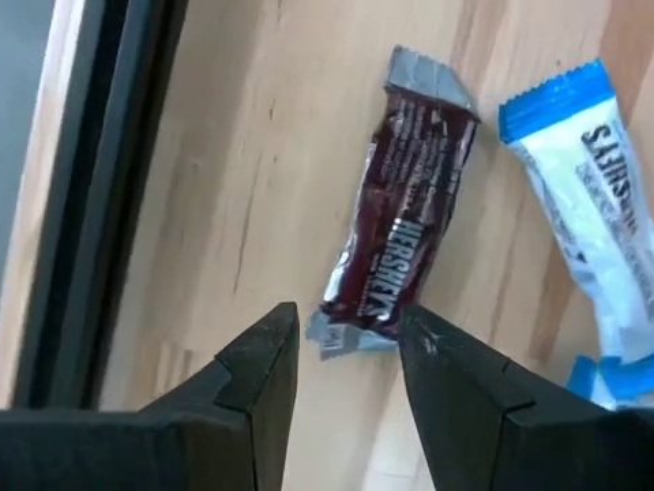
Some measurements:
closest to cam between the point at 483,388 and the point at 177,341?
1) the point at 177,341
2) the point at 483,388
2)
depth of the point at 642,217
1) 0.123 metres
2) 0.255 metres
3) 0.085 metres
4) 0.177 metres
1)
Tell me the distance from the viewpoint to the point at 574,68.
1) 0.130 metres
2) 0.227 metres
1)
